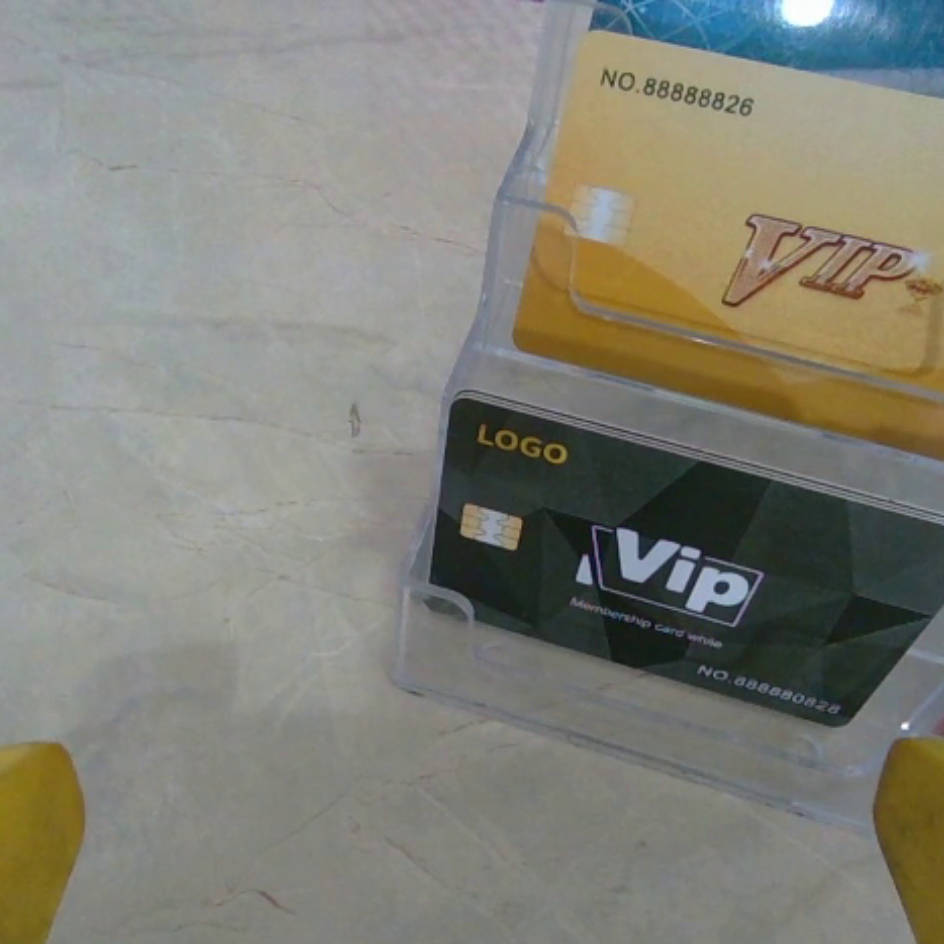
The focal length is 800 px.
### How long is it, the dark card at pixel (767, 591)?
About 8.3cm.

### camera to the dark card at pixel (767, 591) distance pls
Estimated at 13.3cm.

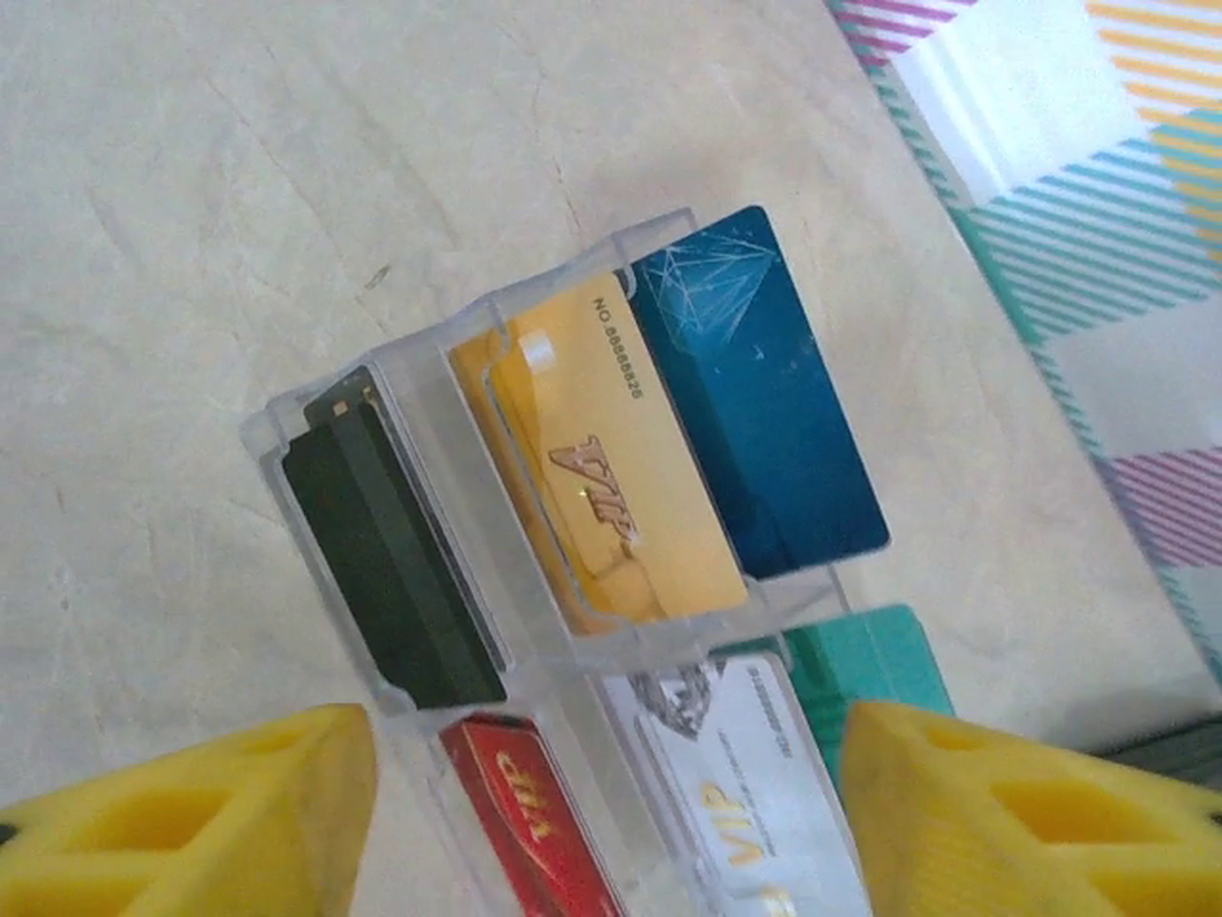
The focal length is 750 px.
### How long is it, the yellow card at pixel (569, 405)?
About 8.4cm.

### camera to the blue card at pixel (718, 314) distance pls
Estimated at 17.6cm.

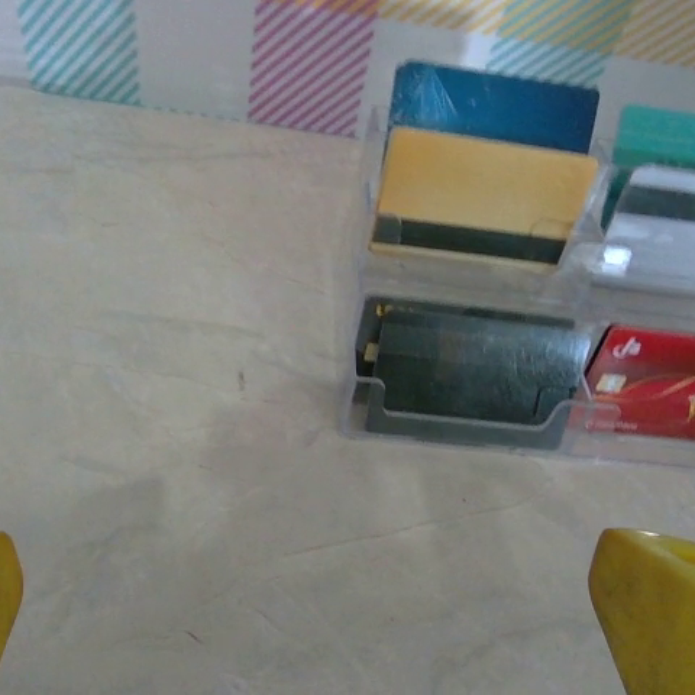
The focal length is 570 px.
### How long is it, the thin credit card at pixel (433, 97)?
About 8.6cm.

### camera to the thin credit card at pixel (433, 97) distance pls
Estimated at 23.4cm.

